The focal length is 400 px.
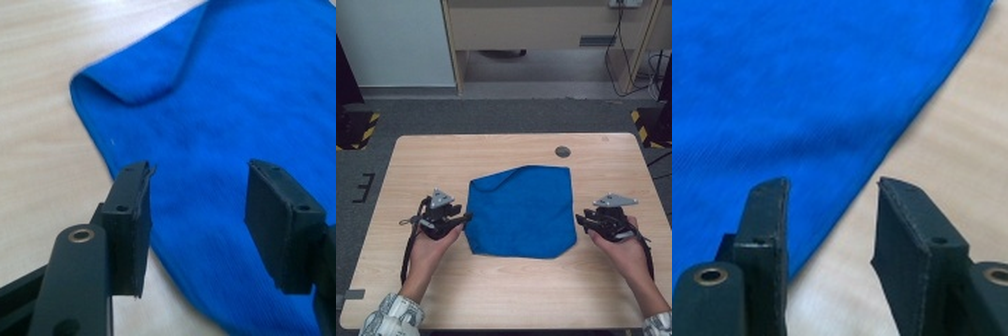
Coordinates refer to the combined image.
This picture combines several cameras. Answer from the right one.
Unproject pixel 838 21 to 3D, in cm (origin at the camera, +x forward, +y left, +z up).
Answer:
(23.4, 0.2, 8.3)

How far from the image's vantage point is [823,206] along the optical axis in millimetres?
166

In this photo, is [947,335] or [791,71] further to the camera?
[791,71]

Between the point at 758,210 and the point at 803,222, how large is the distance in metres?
0.077

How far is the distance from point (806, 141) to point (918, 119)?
5.4 cm

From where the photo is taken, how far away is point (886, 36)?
0.228m

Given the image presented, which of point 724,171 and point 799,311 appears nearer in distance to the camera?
point 799,311

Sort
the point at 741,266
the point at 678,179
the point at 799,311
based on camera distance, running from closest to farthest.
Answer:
1. the point at 741,266
2. the point at 799,311
3. the point at 678,179

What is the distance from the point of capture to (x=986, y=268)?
0.073m

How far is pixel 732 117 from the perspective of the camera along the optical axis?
0.627 feet

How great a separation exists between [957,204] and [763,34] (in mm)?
139

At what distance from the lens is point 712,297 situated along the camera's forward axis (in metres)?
0.061

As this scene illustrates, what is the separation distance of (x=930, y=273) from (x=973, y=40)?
7.47 inches

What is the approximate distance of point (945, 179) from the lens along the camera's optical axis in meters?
0.178

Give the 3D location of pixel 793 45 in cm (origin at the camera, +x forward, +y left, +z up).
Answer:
(22.2, 2.6, 6.7)

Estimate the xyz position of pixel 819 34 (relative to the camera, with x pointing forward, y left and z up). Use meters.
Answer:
(0.227, 0.012, 0.074)

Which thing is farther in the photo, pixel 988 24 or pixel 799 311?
pixel 988 24

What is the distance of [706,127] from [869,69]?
8.8cm

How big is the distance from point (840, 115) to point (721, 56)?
76 millimetres

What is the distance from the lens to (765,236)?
7.5 centimetres

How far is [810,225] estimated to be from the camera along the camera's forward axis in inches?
6.35

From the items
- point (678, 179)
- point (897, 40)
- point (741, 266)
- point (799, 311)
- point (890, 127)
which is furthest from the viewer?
point (897, 40)

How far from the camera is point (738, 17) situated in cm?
23.4
